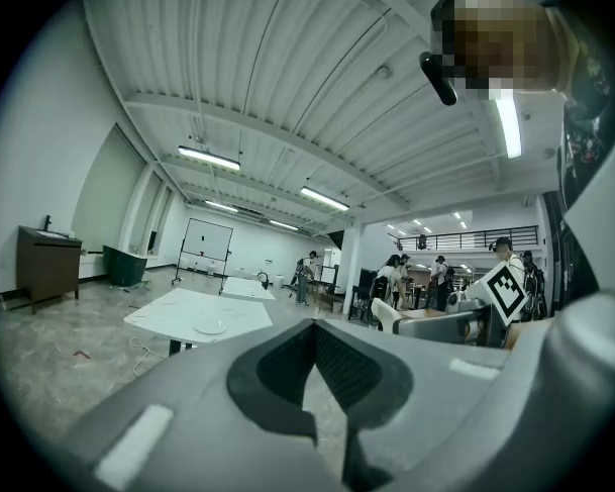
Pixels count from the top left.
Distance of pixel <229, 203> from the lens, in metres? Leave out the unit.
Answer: 4.749
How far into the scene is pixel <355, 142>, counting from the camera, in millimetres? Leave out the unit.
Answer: 1873
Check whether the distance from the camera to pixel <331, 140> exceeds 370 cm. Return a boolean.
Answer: false
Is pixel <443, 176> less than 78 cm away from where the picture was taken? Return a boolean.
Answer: false
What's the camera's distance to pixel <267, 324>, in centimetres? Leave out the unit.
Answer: 84.6
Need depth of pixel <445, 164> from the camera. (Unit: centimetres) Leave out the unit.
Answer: 165.3
